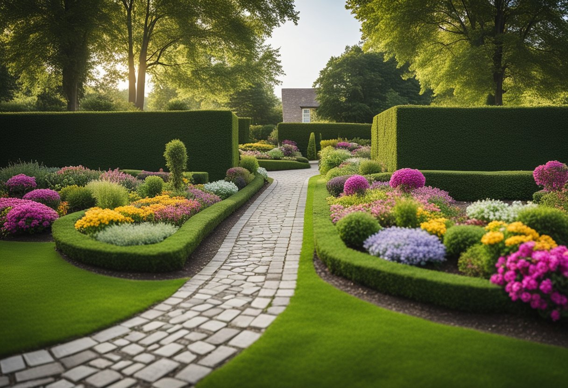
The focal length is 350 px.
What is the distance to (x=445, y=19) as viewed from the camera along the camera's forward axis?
2233 cm

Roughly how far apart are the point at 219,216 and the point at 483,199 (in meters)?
8.84

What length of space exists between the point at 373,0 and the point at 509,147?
552 inches

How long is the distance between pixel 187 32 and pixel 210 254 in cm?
2276

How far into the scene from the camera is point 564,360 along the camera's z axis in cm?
347

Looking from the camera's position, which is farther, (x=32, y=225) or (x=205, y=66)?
(x=205, y=66)

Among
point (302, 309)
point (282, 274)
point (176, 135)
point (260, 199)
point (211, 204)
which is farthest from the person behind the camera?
point (176, 135)

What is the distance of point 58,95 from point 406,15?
1090 inches

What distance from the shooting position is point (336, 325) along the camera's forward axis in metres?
4.14

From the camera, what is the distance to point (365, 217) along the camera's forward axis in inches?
257

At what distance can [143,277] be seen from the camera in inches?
235

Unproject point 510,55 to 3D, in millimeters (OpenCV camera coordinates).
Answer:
(12877, -7890, 19641)

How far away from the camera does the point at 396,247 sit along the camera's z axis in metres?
5.68

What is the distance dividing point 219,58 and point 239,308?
1080 inches

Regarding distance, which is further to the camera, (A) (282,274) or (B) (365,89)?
(B) (365,89)

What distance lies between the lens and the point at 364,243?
243 inches

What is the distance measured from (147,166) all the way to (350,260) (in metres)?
13.5

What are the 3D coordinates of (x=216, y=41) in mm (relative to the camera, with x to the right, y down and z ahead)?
(-5144, -11657, 26359)

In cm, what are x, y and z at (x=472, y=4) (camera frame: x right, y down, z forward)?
(1116, -1124, 2053)

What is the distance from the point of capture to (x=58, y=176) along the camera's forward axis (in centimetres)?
1256

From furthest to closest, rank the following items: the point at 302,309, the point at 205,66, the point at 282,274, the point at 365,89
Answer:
the point at 365,89, the point at 205,66, the point at 282,274, the point at 302,309

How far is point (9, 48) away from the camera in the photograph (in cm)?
2152

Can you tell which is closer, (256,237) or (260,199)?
(256,237)
